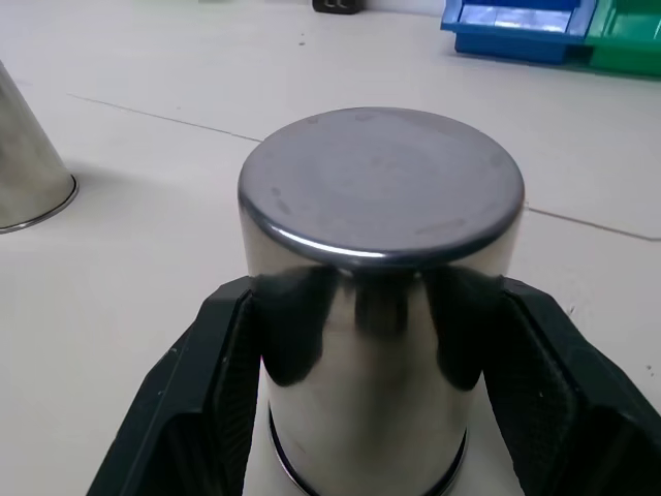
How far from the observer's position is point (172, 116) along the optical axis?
30.8 centimetres

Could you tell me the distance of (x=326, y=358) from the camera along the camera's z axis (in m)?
0.070

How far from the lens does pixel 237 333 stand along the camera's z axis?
7.2cm

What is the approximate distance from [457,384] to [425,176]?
4.0 cm

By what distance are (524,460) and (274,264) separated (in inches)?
2.22

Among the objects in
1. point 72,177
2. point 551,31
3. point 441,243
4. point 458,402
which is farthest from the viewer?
point 551,31

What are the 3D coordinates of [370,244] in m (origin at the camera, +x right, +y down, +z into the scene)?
(0.007, 0.000, 0.061)

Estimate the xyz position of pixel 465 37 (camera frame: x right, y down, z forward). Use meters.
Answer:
(0.138, -0.207, 0.399)

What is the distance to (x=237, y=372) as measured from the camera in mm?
70

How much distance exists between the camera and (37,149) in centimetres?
19.3

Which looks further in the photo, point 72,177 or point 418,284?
point 72,177

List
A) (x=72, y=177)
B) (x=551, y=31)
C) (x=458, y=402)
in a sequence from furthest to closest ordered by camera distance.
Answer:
(x=551, y=31)
(x=72, y=177)
(x=458, y=402)

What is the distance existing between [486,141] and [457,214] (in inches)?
1.03

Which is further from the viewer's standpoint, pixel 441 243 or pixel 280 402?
pixel 280 402

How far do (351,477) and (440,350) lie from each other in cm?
4.2

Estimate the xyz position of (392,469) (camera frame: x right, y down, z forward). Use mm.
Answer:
(15, 48, 88)

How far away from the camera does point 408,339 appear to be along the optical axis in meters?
0.066

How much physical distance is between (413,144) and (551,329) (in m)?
0.043

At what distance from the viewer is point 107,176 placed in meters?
0.240

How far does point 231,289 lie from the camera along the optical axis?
0.082m

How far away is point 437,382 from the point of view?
73mm

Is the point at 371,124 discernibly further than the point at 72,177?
No

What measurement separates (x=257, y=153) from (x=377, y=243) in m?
0.034
